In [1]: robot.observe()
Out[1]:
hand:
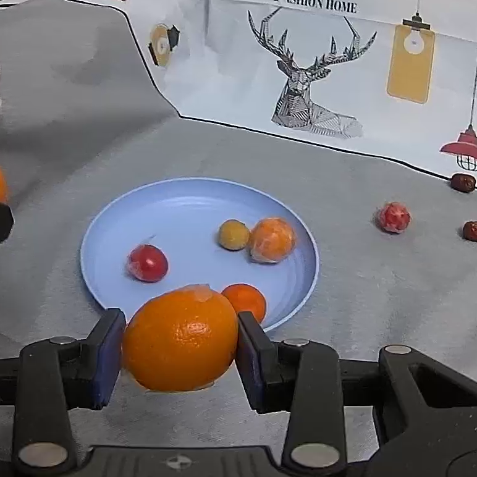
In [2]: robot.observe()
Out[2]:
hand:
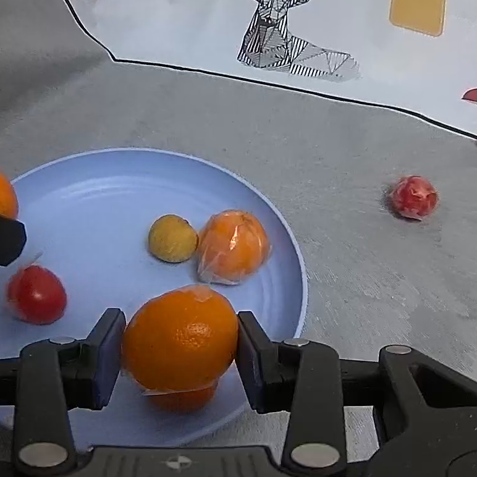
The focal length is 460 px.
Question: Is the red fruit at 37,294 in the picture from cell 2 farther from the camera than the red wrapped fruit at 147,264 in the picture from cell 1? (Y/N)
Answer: N

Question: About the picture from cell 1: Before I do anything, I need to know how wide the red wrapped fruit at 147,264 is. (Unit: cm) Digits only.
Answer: 3.5

